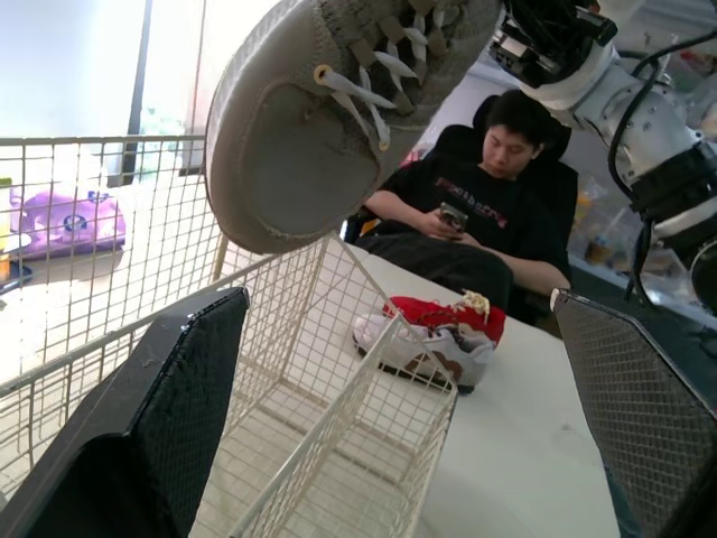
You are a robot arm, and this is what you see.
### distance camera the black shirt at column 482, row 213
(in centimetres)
124.0 cm or so.

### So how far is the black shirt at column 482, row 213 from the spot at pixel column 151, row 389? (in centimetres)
~124.7 cm

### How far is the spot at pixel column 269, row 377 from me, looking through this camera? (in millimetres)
Approximately 418 mm.

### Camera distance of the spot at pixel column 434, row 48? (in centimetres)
Roughly 19.0 cm from the viewpoint.

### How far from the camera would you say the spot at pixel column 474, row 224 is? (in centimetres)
Close to 124.4 cm.

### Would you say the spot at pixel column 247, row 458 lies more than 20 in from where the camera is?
No.

